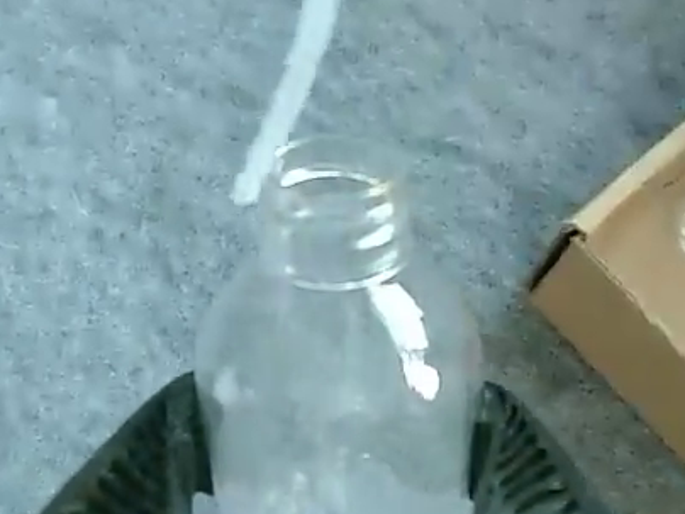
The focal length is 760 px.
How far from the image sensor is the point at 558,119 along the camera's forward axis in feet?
0.818

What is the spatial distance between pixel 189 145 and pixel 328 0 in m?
0.074

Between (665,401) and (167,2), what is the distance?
0.195 meters

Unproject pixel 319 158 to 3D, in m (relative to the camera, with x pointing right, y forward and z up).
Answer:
(-0.007, 0.234, 0.030)

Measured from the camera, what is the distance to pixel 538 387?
0.209 metres

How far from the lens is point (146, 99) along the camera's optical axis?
238 mm

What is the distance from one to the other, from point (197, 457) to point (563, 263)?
0.116 meters

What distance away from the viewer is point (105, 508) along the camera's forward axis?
3.66 inches

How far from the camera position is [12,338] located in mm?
203

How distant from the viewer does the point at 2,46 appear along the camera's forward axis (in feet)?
0.793

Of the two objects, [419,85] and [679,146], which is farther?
[419,85]

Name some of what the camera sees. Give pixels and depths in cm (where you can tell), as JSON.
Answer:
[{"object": "open bottle", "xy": [339, 340]}, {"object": "thin tube", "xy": [317, 0], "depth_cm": 26.2}]

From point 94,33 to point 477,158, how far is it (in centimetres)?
12.9

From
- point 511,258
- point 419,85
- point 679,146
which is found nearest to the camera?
point 679,146

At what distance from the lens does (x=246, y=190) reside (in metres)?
0.228

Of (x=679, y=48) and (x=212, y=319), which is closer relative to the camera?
(x=212, y=319)

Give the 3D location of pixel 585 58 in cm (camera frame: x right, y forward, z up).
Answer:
(8.4, 26.2, 6.8)

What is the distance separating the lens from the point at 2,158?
0.741 feet
